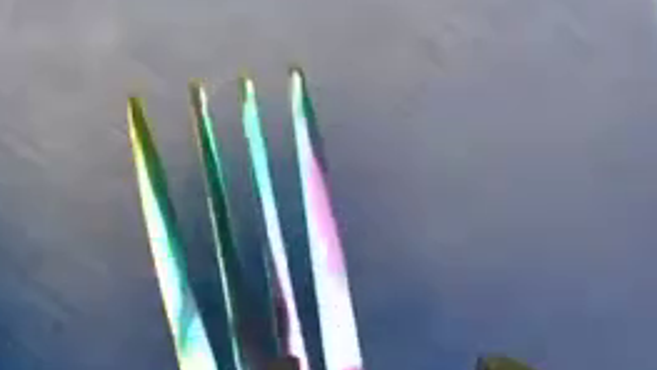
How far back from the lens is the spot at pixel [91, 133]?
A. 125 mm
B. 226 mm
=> A
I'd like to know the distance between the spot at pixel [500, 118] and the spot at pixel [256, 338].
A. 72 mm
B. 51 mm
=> B
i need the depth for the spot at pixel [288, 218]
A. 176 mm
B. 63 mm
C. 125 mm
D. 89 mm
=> C
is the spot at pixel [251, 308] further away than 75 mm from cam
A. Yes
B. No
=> A
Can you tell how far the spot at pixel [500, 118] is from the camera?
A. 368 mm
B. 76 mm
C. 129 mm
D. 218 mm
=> C
